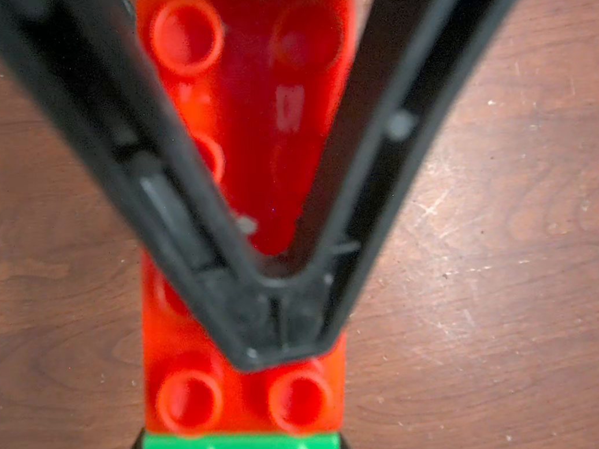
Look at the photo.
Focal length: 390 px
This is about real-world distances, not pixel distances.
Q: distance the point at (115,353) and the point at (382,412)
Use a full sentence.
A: The distance separating the point at (115,353) and the point at (382,412) is roughly 14.6 cm.
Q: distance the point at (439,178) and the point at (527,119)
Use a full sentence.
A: The distance separating the point at (439,178) and the point at (527,119) is roughly 5.1 cm.
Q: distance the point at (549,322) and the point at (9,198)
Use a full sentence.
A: The distance separating the point at (549,322) and the point at (9,198) is roughly 28.7 cm.
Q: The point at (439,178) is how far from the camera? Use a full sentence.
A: In camera coordinates, the point at (439,178) has a depth of 20.9 cm.
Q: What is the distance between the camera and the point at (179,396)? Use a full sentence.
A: The z-distance from the camera to the point at (179,396) is 6.2 cm.
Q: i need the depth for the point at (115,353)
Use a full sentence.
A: From where the picture was taken, the point at (115,353) is about 19.5 cm away.
